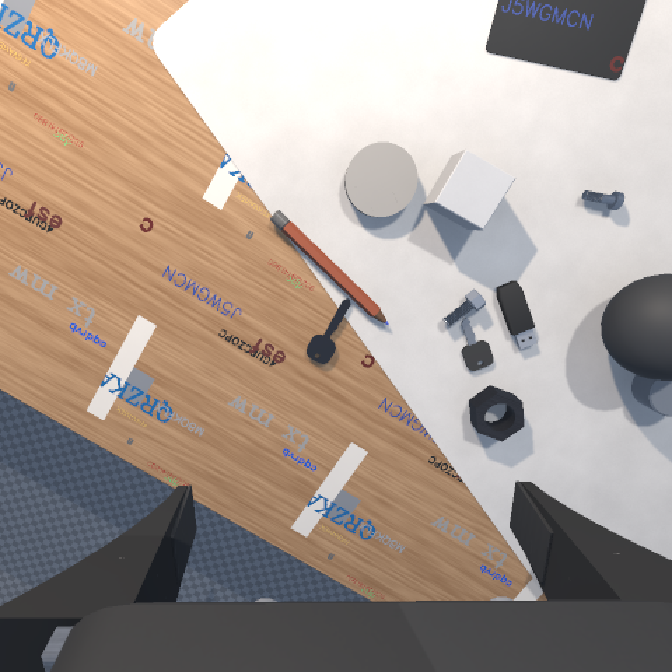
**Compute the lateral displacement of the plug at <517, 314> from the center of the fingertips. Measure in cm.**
Right 13.4 cm.

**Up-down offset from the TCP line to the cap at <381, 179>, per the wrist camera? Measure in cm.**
Up 7.0 cm.

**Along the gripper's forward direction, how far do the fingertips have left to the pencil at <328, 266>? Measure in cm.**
22.9 cm.

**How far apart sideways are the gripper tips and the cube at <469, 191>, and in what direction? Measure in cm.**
Right 8.7 cm.

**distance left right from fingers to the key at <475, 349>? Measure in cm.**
Right 11.0 cm.

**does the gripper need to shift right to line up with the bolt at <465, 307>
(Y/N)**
Y.

